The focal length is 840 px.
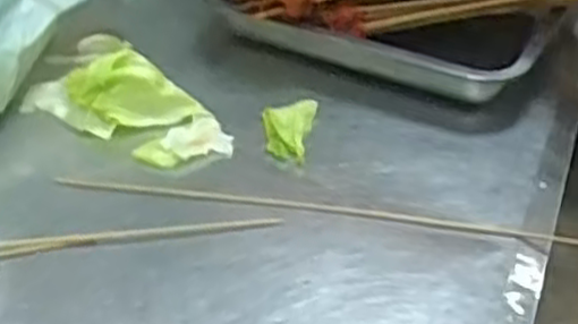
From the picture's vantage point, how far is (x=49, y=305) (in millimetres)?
504

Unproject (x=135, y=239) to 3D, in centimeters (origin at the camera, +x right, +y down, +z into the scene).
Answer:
(-9.9, 5.0, 54.5)

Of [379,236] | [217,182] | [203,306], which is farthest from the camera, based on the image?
[217,182]

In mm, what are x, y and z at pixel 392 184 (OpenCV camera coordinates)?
(74, 16, 597)

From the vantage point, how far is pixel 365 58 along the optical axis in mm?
697

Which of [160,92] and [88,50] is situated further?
[88,50]

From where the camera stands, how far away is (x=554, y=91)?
2.317 ft

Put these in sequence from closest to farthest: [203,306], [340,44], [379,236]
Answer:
[203,306] < [379,236] < [340,44]

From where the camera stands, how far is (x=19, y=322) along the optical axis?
491 mm

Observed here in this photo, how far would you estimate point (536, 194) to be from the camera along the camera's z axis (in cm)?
58.6

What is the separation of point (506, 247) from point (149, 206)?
243mm

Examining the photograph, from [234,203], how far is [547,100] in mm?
285

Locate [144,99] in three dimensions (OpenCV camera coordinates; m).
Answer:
(-0.111, -0.048, 0.652)

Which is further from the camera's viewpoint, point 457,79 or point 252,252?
point 457,79

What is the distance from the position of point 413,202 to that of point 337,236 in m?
0.066

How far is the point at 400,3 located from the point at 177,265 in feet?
1.035

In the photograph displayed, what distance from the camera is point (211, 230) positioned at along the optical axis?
558 millimetres

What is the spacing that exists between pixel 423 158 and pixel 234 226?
15.5 centimetres

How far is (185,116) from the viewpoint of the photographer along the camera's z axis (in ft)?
2.161

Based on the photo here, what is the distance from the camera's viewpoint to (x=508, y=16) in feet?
2.392

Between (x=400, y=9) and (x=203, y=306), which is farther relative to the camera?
(x=400, y=9)

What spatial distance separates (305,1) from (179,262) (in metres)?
0.281

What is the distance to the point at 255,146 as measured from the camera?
2.114ft
